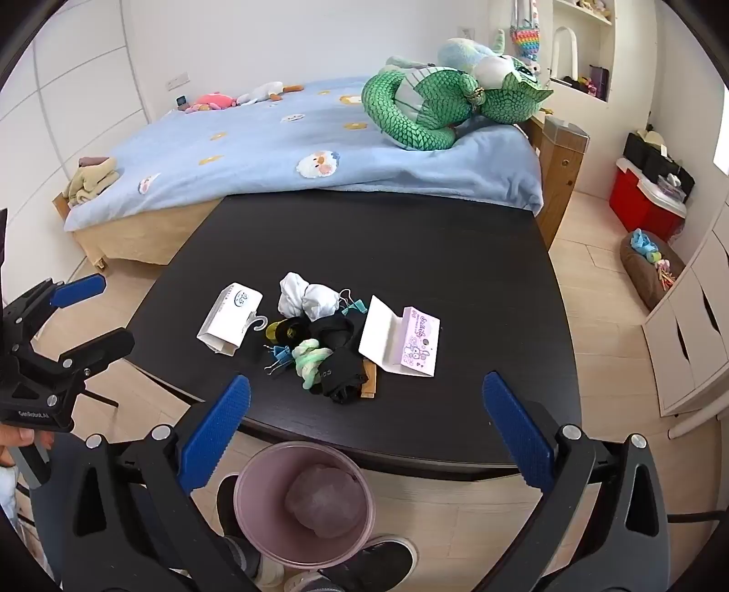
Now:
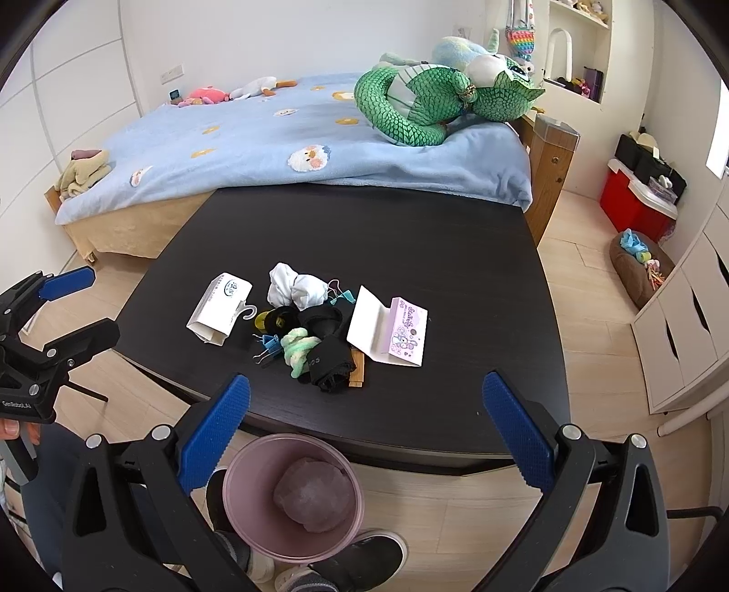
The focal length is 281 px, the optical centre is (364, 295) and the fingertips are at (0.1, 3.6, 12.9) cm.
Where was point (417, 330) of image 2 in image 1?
[429, 340]
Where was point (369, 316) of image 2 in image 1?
[381, 326]
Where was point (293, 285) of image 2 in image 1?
[303, 295]
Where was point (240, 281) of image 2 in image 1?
[250, 291]
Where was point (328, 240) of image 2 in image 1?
[338, 248]
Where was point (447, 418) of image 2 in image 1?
[459, 428]
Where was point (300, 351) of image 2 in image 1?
[311, 362]
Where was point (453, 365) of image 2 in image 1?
[465, 375]
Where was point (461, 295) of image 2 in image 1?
[473, 303]
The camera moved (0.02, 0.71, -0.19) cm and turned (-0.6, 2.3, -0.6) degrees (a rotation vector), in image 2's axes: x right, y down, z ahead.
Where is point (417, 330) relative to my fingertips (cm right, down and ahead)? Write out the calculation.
Match in image 1: (429, 340)
Lens distortion: small
Without the rotation = (429, 340) rotated by (0.6, -2.3, 0.6) degrees = (417, 337)
Shift in y = 337 - 330 = 7 px, too small to triangulate
Depth by eye: about 26.6 cm
Right of the camera = (x - centre x) * depth / focal length = (417 - 364) * 26.6 / 281 = 5.0 cm
Down from the camera = (y - centre y) * depth / focal length = (330 - 295) * 26.6 / 281 = 3.3 cm
Offset = (right, down, depth) - fingertips = (5.0, 3.3, 26.6) - (0.1, 3.6, 12.9) = (4.9, -0.3, 13.7) cm
Between the fingers? no
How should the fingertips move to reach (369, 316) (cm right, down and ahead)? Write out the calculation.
Match in image 1: (381, 326)
Lens distortion: small
Without the rotation = (381, 326) rotated by (0.6, -2.3, 0.6) degrees = (369, 323)
Shift in y = 323 - 316 = 7 px, too small to triangulate
Depth by eye: about 26.4 cm
Right of the camera = (x - centre x) * depth / focal length = (369 - 364) * 26.4 / 281 = 0.5 cm
Down from the camera = (y - centre y) * depth / focal length = (316 - 295) * 26.4 / 281 = 2.0 cm
Offset = (right, down, depth) - fingertips = (0.5, 2.0, 26.4) - (0.1, 3.6, 12.9) = (0.4, -1.6, 13.5) cm
Between the fingers? no
